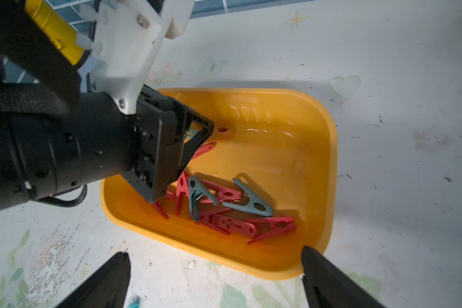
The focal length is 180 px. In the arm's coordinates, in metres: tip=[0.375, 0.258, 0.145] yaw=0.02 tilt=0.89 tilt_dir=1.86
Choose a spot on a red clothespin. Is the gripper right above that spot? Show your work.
Red clothespin: at (237, 226)
Spot straight below the gripper: (241, 245)
Error right in the picture ≈ -0.006 m
Error up in the picture ≈ 0.018 m
Picture right, in the arm's axes = (cos(yaw), sin(yaw)) = (cos(0.02), sin(0.02)) = (1.000, 0.020)
Picture up, in the arm's axes = (-sin(yaw), cos(yaw)) = (-0.020, 1.000)
Move = error right * picture right + error up * picture up = -0.006 * (1.000, 0.020) + 0.018 * (-0.020, 1.000) = (-0.006, 0.018) m
New position = tip + move = (0.375, 0.258) + (-0.006, 0.018) = (0.369, 0.276) m
Length of the move = sqrt((-0.006)^2 + 0.018^2) = 0.019 m
Lined up (within 0.02 m)? 0.019 < 0.02, so yes
